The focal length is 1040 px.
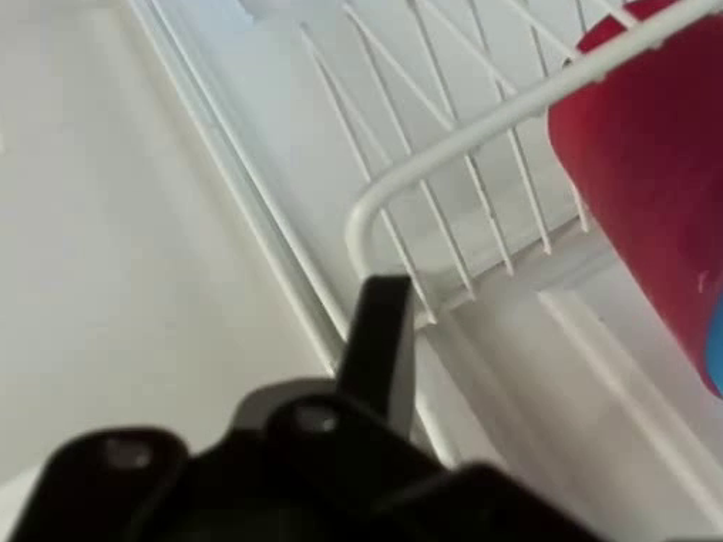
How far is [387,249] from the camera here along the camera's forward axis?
1.093 ft

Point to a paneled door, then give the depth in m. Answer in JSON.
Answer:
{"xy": [111, 236], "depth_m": 0.383}

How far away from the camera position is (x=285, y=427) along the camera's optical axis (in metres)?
0.116

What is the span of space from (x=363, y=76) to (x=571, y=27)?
81 millimetres

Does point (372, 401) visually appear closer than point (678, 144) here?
Yes

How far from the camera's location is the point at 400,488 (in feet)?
0.331

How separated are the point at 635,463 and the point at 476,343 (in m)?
0.059

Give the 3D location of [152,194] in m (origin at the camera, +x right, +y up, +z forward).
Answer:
(-0.074, 0.028, 0.390)

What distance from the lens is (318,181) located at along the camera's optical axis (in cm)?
36.4

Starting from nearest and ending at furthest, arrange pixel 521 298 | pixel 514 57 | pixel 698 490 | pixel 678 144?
pixel 678 144 → pixel 698 490 → pixel 521 298 → pixel 514 57

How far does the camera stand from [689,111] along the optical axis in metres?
0.212

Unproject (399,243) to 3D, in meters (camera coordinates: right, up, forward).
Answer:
(0.012, 0.008, 0.325)

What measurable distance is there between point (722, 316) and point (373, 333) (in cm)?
8.7

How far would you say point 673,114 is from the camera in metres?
0.215

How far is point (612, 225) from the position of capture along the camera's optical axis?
23.3cm

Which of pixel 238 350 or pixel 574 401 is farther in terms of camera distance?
pixel 238 350

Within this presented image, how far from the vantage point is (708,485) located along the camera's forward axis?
0.252 metres
